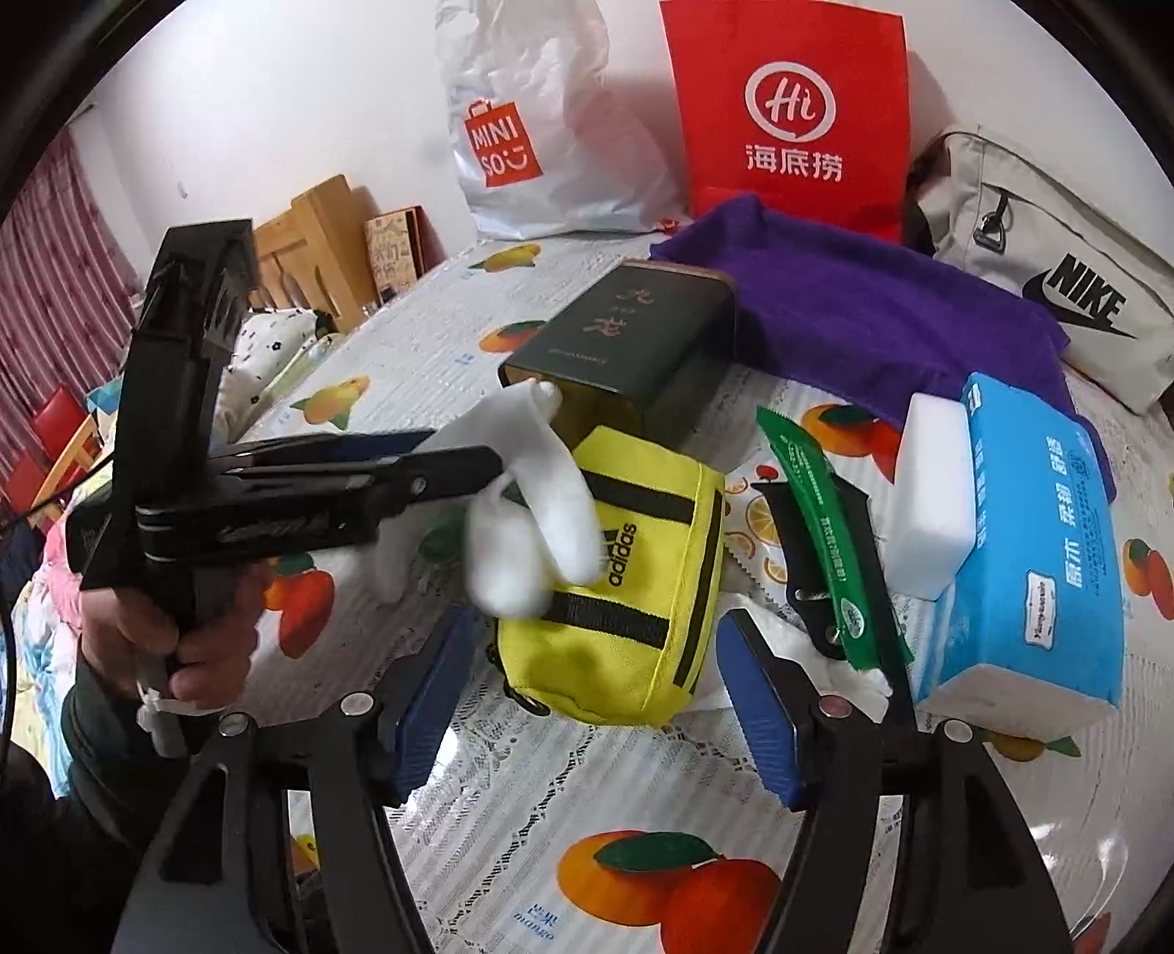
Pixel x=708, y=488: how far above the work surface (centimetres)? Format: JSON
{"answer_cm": 4.1}
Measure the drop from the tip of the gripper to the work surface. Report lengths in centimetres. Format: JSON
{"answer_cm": 5.2}
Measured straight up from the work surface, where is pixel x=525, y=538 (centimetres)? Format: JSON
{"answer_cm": 5.8}
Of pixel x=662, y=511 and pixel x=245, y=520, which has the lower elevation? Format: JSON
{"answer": "pixel x=662, y=511"}
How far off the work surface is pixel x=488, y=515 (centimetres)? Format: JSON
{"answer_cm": 5.8}
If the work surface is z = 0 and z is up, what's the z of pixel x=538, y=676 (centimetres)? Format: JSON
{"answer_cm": 4.4}
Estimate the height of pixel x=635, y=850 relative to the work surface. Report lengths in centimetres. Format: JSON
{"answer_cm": 0.0}
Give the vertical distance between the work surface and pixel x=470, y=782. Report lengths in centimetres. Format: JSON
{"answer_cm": 0.0}
